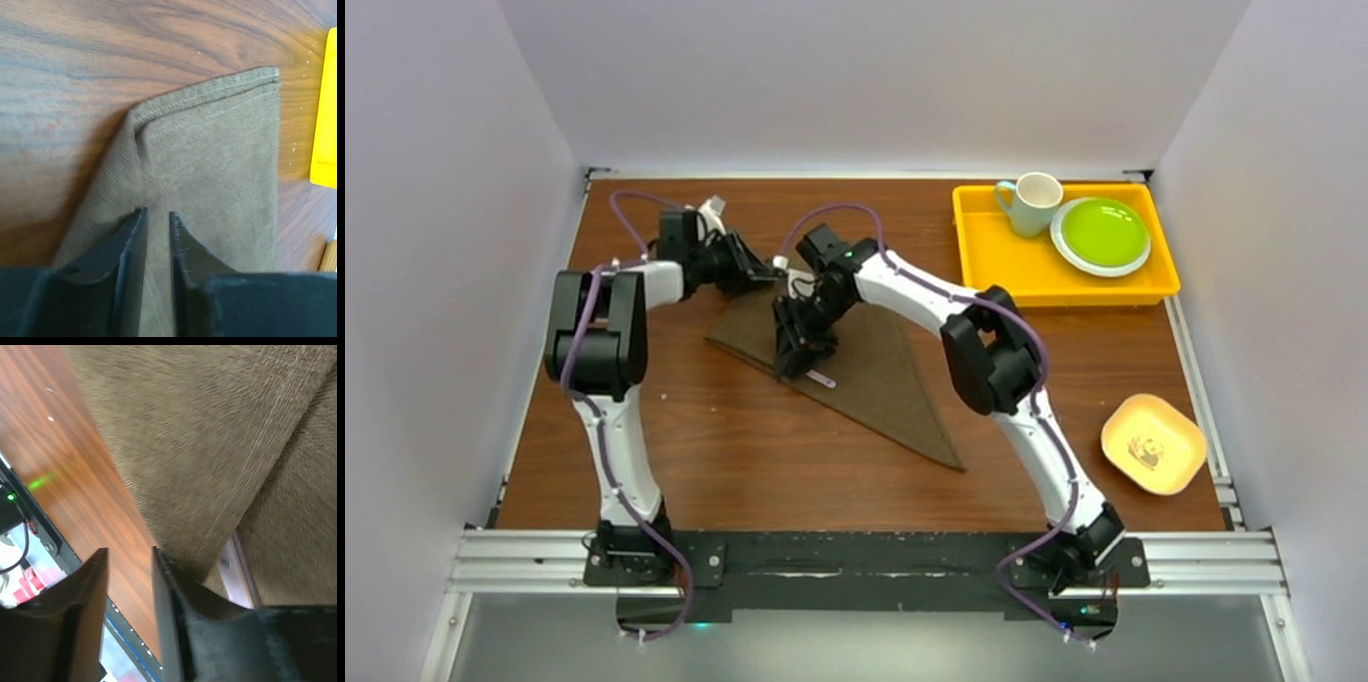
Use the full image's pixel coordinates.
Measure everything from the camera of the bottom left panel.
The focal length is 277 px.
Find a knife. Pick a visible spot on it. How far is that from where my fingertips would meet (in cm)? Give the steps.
Where the fingertips would meet: at (129, 551), depth ≈ 14.9 cm
Knife: at (237, 569), depth ≈ 12.4 cm
Forward = object depth − fingertip depth = 12.4 − 14.9 = -2.5 cm
Right of the fingertips ≈ 4.9 cm
Down from the fingertips ≈ 0.5 cm
Total distance = √(forward² + right² + down²) = √((-2.5)² + 4.9² + 0.5²) = 5.5 cm
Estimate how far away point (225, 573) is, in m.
0.130
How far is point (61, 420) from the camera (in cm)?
19.5
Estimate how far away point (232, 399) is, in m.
0.084
